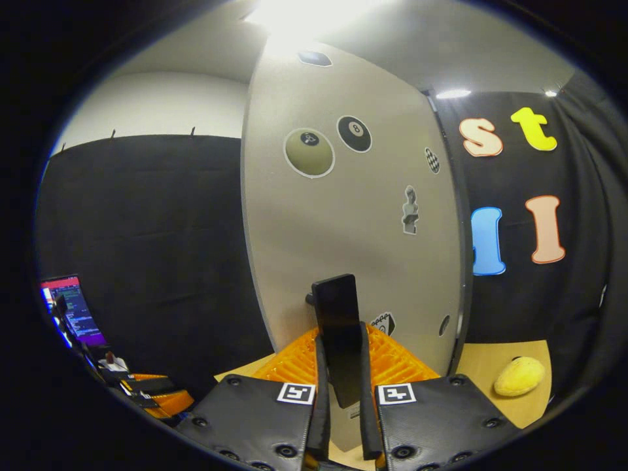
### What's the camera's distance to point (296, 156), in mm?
approximately 151 mm

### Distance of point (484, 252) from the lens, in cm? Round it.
approximately 62 cm

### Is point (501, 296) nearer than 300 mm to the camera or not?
no

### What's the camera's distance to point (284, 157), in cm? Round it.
approximately 15 cm

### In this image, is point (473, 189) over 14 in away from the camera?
yes

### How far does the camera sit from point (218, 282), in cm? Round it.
approximately 90 cm

